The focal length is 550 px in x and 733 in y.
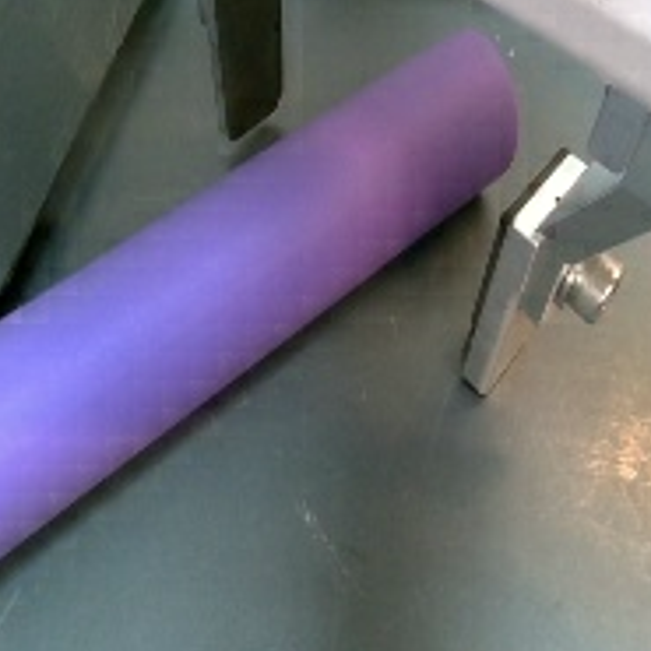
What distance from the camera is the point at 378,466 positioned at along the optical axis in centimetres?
12.4

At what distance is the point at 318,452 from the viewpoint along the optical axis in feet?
0.413

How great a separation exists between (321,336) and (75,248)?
7.5cm

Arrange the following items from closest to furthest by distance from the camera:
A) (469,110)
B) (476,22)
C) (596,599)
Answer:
(596,599), (469,110), (476,22)

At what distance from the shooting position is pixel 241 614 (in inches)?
4.36

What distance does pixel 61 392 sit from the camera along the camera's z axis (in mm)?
103

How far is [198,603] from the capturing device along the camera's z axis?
11.2 cm

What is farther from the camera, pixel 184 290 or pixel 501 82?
pixel 501 82

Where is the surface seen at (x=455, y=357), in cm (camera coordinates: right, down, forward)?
(3.2, 0.6, 13.6)

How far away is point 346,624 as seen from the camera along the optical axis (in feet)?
0.359

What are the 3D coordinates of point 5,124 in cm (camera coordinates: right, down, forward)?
(-8.9, -4.2, 15.1)

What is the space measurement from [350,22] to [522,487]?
139 mm

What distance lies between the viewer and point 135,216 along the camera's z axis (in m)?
0.161

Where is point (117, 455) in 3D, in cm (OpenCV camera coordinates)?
(-4.3, 2.0, 11.3)

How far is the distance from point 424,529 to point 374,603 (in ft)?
0.052

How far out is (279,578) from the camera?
114 mm

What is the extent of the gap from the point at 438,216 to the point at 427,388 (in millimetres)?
32

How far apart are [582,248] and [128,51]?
6.48 inches

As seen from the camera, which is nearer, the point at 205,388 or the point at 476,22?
the point at 205,388

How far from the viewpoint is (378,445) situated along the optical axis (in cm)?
12.6

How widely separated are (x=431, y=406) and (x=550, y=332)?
0.114 ft

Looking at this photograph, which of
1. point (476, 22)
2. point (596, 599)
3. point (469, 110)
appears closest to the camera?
point (596, 599)

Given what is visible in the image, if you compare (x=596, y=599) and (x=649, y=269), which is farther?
(x=649, y=269)
